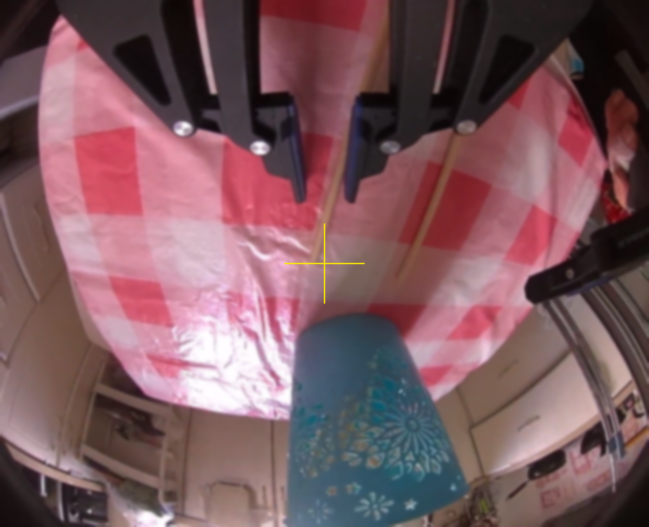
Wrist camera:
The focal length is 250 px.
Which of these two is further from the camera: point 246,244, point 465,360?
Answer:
point 465,360
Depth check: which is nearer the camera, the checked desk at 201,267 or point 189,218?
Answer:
point 189,218
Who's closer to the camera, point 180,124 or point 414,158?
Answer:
point 180,124
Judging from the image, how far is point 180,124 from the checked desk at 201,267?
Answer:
about 11.1 cm
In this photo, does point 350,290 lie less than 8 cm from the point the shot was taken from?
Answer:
no
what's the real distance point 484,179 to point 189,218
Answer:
about 18.7 cm
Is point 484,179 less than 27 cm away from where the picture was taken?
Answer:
yes
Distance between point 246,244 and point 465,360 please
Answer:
about 31.4 cm
